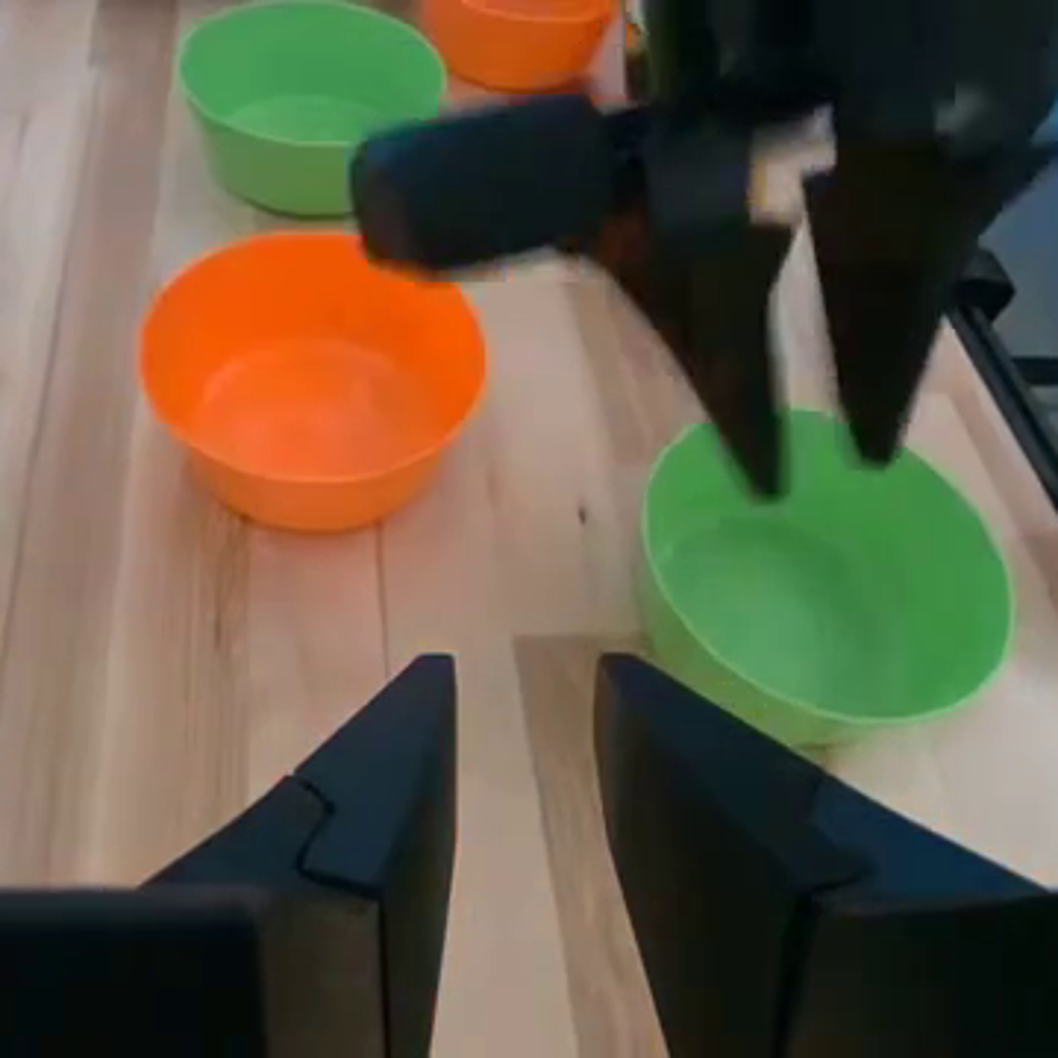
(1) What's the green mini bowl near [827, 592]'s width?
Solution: I'd estimate 120 millimeters.
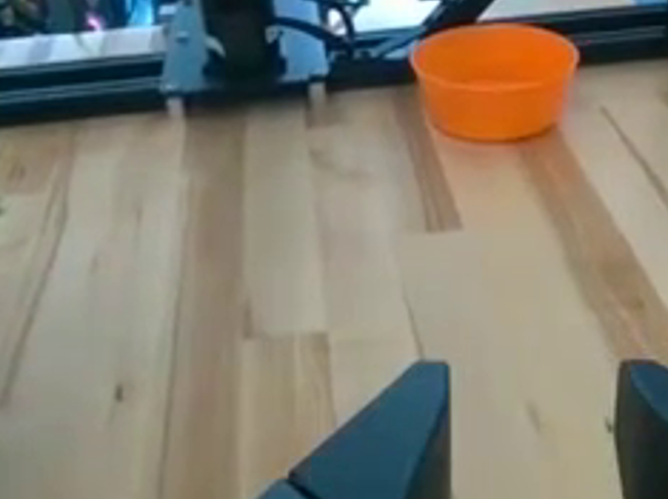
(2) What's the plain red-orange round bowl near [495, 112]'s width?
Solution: I'd estimate 103 millimeters.
